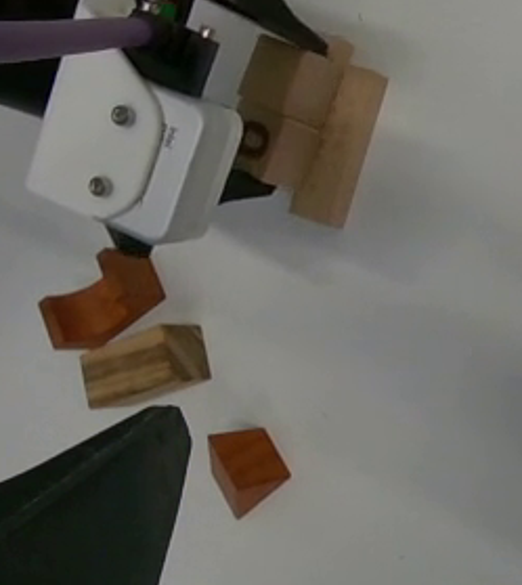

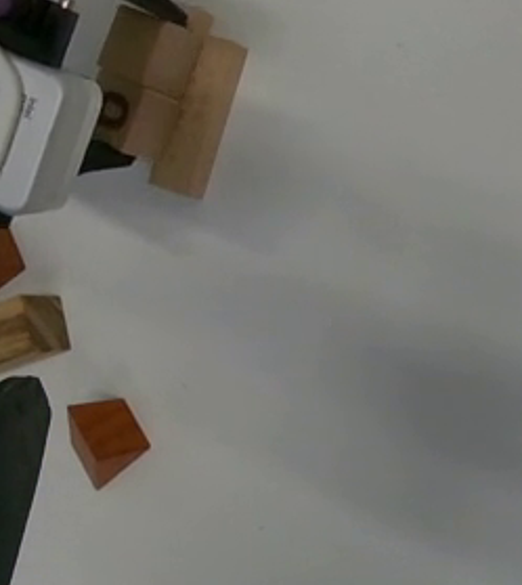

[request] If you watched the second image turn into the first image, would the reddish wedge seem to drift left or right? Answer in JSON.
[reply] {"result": "right"}
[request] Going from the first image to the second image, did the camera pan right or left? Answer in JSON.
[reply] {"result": "right"}
